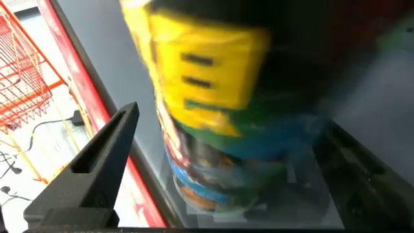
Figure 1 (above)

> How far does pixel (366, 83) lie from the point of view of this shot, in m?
0.207m
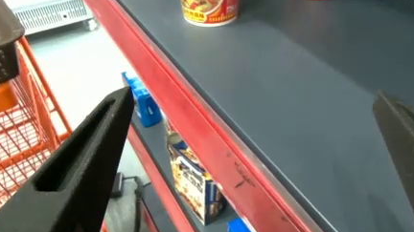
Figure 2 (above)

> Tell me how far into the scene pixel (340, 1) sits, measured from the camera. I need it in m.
0.412m
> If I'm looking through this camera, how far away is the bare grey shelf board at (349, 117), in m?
0.258m
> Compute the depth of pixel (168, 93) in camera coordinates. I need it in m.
0.335m
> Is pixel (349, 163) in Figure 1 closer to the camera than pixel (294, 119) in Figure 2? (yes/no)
yes
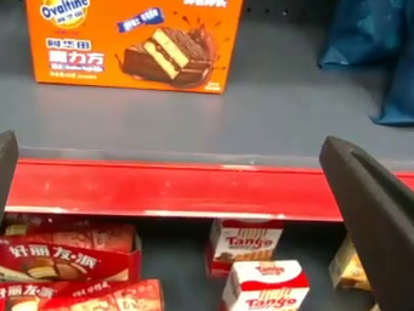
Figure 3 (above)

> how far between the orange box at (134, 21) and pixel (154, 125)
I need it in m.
0.091m
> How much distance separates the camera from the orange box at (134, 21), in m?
0.330m
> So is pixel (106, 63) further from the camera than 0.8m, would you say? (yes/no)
no
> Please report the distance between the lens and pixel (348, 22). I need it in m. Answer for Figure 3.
0.460m
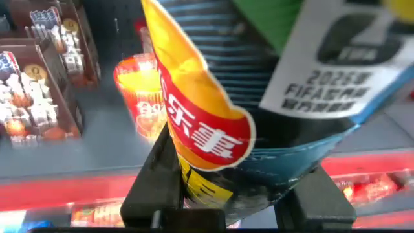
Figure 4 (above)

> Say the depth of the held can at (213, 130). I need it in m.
0.049m
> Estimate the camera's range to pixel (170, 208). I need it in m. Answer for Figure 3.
0.316m
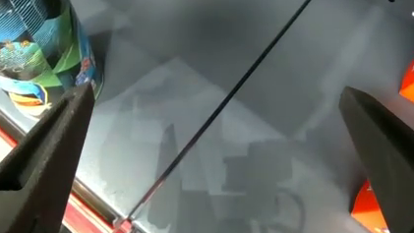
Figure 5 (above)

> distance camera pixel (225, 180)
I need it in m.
0.226m
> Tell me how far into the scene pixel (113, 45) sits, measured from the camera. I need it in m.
0.258m
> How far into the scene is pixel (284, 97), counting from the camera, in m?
0.258m
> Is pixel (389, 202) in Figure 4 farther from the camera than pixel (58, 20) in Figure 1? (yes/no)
yes
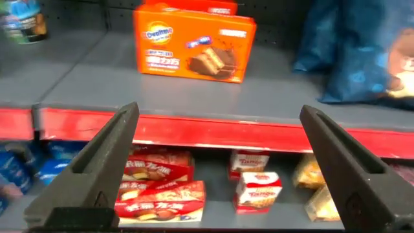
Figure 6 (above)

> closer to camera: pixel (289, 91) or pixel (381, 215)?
pixel (381, 215)
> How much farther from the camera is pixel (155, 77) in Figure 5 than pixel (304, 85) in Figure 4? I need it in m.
0.213m
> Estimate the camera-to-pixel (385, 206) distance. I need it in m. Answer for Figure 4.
0.730m
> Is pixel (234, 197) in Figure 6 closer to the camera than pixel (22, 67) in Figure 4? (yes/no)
no
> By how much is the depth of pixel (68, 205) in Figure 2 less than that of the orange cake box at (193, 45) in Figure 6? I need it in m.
0.259m
